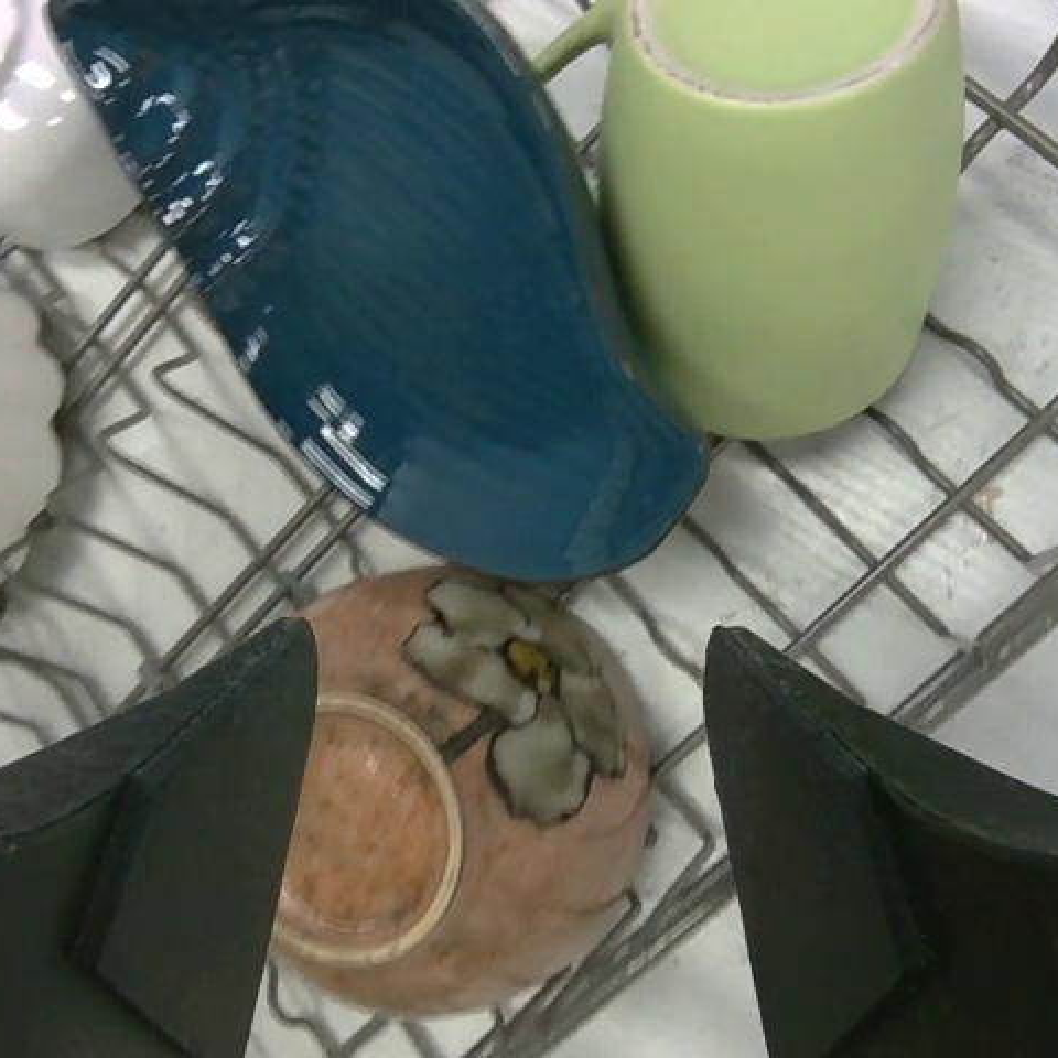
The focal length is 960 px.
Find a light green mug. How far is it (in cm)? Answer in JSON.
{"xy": [783, 100], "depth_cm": 16.9}
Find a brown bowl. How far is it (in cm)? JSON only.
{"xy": [472, 825], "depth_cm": 22.5}
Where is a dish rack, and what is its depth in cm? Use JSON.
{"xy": [900, 541], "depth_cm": 26.1}
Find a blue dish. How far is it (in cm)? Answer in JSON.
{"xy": [336, 131], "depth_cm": 24.1}
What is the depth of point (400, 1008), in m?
0.24
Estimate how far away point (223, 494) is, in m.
0.34
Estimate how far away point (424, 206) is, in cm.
23.7
